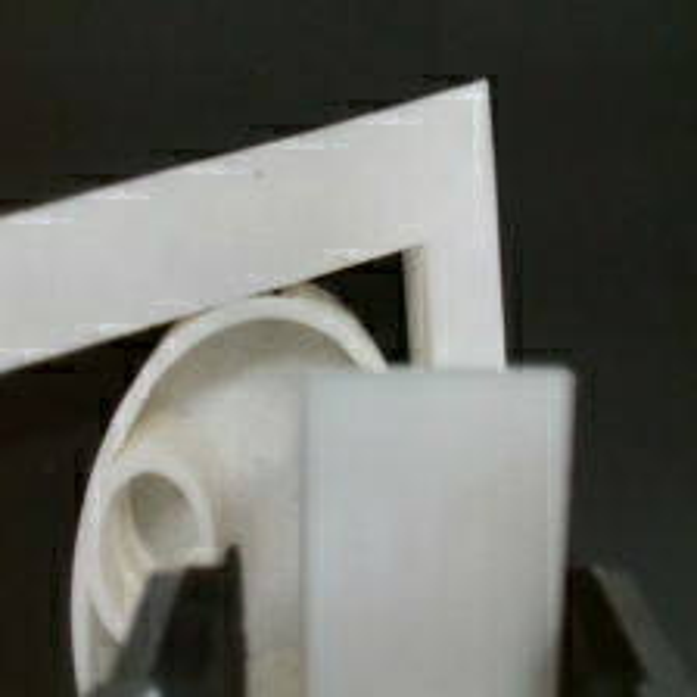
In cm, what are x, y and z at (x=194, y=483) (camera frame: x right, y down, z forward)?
(-4.2, 2.1, 13.1)

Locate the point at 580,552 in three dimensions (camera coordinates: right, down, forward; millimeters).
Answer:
(83, 43, 180)

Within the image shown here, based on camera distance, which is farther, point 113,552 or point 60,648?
point 60,648

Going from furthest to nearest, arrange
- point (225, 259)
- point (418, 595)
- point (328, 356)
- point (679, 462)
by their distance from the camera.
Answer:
point (679, 462) → point (328, 356) → point (225, 259) → point (418, 595)

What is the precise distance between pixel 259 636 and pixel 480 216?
0.100 metres

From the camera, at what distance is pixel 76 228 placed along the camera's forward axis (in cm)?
11.7

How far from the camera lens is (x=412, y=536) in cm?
8.9

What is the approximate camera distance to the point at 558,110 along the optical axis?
0.160 metres

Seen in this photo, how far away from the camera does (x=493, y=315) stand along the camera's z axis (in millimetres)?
134

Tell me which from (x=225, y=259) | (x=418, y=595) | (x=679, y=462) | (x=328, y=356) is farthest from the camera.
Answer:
(x=679, y=462)

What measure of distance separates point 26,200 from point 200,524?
0.074 metres

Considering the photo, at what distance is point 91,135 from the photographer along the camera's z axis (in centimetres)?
14.3

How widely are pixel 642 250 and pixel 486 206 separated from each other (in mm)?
75

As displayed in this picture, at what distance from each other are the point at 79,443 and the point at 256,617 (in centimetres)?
6.3

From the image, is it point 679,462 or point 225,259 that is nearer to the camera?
point 225,259

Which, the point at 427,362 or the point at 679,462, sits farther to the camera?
the point at 679,462

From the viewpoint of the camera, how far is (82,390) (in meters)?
0.150

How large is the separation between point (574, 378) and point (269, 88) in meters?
0.116

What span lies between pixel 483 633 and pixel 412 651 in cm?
1.3

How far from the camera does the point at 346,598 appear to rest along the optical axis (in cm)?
8.9

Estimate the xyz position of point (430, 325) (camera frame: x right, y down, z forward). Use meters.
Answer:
(0.021, -0.003, 0.132)

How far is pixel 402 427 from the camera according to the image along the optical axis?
86 millimetres

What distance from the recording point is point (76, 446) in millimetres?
152
